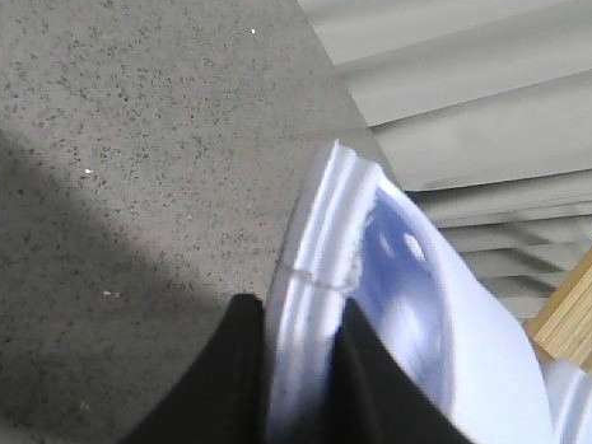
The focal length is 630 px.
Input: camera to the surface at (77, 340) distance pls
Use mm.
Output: 300mm.
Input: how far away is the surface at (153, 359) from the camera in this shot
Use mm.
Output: 352mm.
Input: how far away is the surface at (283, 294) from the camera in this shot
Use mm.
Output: 99mm.
